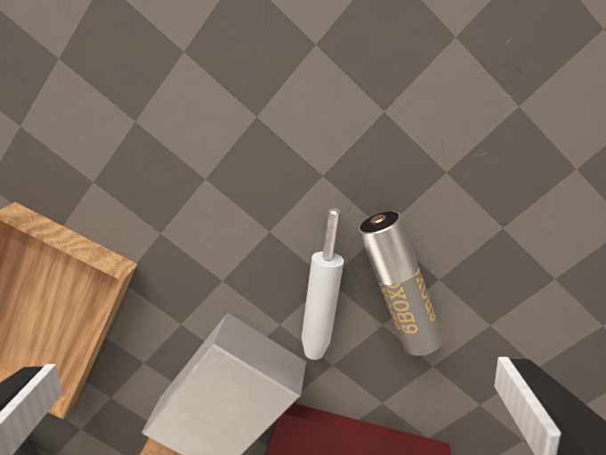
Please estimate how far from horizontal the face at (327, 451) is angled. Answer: 0°
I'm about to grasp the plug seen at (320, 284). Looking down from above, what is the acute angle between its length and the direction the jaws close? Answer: 82°
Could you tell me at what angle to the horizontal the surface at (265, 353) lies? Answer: 90°
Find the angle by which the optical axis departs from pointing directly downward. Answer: 25°
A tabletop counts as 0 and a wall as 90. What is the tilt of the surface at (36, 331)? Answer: 0°
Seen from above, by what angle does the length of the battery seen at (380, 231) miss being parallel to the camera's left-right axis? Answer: 67°
